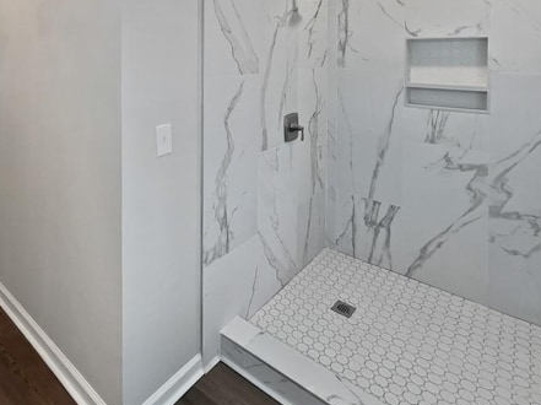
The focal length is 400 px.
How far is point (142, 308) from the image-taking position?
1614mm

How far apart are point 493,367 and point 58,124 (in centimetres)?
233

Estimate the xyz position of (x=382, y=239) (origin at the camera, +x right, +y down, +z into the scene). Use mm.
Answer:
(754, 247, 2916)

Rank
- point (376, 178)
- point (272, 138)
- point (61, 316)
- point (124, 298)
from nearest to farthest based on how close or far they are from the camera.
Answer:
point (124, 298) < point (61, 316) < point (272, 138) < point (376, 178)

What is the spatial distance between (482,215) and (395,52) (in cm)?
111

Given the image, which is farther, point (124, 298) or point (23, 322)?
point (23, 322)

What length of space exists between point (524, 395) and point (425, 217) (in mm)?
1058

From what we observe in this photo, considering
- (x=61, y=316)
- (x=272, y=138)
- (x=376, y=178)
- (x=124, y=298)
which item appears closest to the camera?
(x=124, y=298)

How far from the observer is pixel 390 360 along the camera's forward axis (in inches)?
82.6

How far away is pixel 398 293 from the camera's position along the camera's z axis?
2.67 metres

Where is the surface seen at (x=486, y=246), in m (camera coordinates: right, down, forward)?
(1.24, 0.24, 2.54)

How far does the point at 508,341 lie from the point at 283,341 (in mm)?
1176

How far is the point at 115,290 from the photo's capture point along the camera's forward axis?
154 cm

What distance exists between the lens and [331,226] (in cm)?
311

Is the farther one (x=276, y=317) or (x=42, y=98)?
(x=276, y=317)

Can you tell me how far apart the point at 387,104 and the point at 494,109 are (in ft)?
1.97

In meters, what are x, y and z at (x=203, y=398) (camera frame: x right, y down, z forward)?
(-0.32, 0.88, 1.89)

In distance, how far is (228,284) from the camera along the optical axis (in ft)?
6.92

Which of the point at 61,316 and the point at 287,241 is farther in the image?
the point at 287,241

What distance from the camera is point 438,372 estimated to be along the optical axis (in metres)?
2.05

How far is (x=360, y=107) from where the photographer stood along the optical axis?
2.80 meters

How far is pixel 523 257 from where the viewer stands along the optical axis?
96.1 inches

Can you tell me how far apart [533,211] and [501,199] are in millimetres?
155
